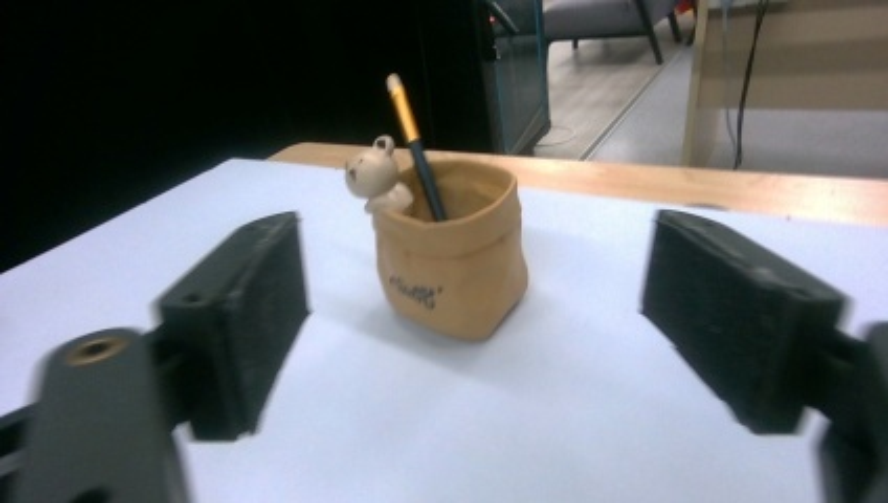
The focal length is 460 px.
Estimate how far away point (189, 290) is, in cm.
7.0
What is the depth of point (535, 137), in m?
2.039
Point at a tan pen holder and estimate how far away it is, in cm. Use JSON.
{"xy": [451, 252], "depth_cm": 21.4}
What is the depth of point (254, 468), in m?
0.208
